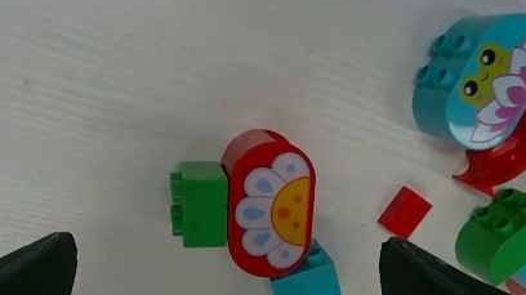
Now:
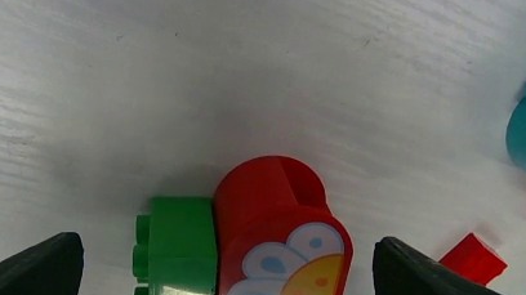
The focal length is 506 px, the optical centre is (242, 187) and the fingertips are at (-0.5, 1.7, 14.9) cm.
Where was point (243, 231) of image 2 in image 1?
[242, 162]
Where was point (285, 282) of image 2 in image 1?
[273, 199]
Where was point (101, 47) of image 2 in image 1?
[147, 59]
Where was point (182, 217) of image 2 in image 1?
[202, 169]
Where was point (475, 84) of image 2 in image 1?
[383, 75]
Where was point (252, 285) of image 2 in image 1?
[251, 202]
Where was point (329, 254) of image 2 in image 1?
[300, 176]
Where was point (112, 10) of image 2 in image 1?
[153, 36]
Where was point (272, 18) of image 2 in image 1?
[251, 38]
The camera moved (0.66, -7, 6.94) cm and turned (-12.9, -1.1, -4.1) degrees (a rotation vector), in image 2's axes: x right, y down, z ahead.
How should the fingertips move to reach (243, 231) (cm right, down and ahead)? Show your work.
Same point in image 1: (242, 162)
Lens distortion: small
Without the rotation = (242, 162) rotated by (12.9, 1.1, 4.1) degrees = (258, 45)
Disparity in y = 45 - 231 = -186 px
Pixels from centre = 45 - 187 = -142 px
Depth = (focal length * move down - pixels from centre * move ahead) / disparity = (506 * (-7) - (-142) * 6.94) / (-186) = (-3542 - (-985.48)) / (-186) = -2556.52 / (-186) = 13.7 cm
Right of the camera = (x - centre x) * depth / focal length = (243 - 242) * 13.7 / 506 = 0.0 cm
Down from the camera = (y - centre y) * depth / focal length = (231 - 187) * 13.7 / 506 = 1.2 cm
Offset = (right, down, depth) - fingertips = (0.0, 1.2, 13.7) - (-0.5, 1.7, 14.9) = (0.5, -0.5, -1.2) cm
Between the fingers? maybe
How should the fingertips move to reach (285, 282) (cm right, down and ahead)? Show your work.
Same point in image 1: (273, 199)
Lens distortion: small
Without the rotation = (273, 199) rotated by (12.9, 1.1, 4.1) degrees = (287, 86)
Disparity in y = 86 - 282 = -196 px
Pixels from centre = 86 - 187 = -101 px
Depth = (focal length * move down - pixels from centre * move ahead) / disparity = (506 * (-7) - (-101) * 6.94) / (-196) = (-3542 - (-700.94)) / (-196) = -2841.06 / (-196) = 14.5 cm
Right of the camera = (x - centre x) * depth / focal length = (285 - 242) * 14.5 / 506 = 1.2 cm
Down from the camera = (y - centre y) * depth / focal length = (282 - 187) * 14.5 / 506 = 2.7 cm
Offset = (right, down, depth) - fingertips = (1.2, 2.7, 14.5) - (-0.5, 1.7, 14.9) = (1.7, 1.0, -0.4) cm
Between the fingers? yes
